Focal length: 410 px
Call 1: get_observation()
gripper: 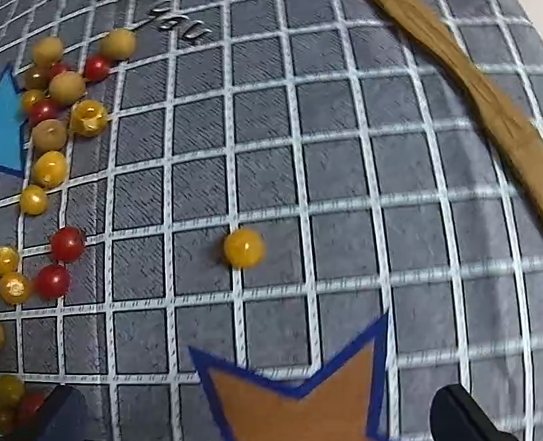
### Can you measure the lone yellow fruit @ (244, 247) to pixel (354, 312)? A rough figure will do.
It comes to 7 cm.

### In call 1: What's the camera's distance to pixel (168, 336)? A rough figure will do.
22 cm from the camera.

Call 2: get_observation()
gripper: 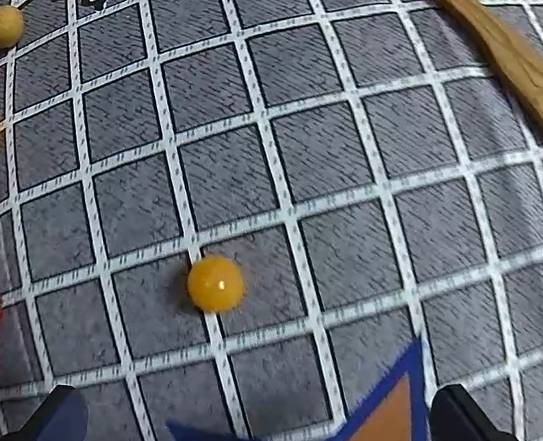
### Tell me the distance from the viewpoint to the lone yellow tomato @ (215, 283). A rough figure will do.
Roughly 14 cm from the viewpoint.

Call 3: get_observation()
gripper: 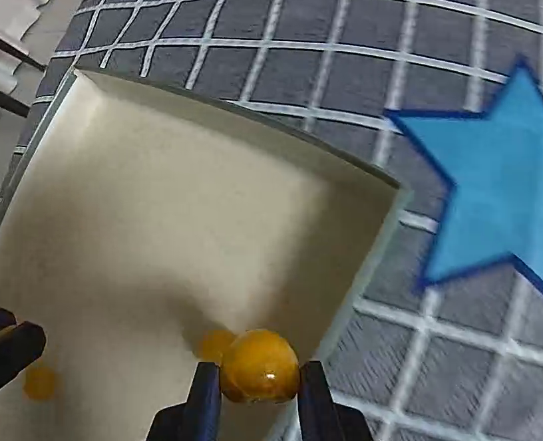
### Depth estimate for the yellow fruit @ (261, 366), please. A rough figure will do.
Roughly 11 cm.

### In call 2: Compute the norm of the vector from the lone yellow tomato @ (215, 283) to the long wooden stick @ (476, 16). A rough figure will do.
Roughly 17 cm in a straight line.

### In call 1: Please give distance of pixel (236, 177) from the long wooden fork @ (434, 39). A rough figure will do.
Straight line: 16 cm.

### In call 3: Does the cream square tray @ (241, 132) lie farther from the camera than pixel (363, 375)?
yep

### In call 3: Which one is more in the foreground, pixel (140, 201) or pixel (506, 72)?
Pretty sure it's pixel (506, 72).

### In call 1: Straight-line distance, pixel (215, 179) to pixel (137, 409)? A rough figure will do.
They're about 14 cm apart.

